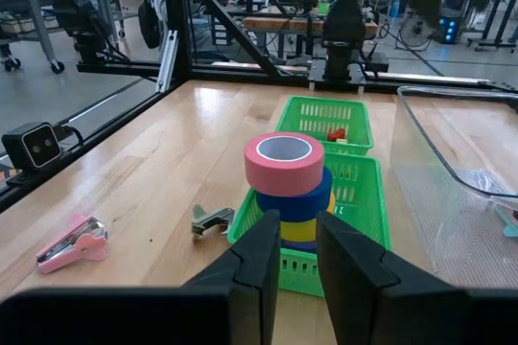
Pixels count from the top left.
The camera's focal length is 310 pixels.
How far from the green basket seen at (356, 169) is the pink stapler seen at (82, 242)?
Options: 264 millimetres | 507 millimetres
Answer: 264 millimetres
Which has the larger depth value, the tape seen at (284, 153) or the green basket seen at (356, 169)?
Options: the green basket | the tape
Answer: the green basket
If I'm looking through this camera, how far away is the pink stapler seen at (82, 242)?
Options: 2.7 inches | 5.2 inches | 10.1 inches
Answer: 10.1 inches
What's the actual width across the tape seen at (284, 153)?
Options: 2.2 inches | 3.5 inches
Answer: 2.2 inches
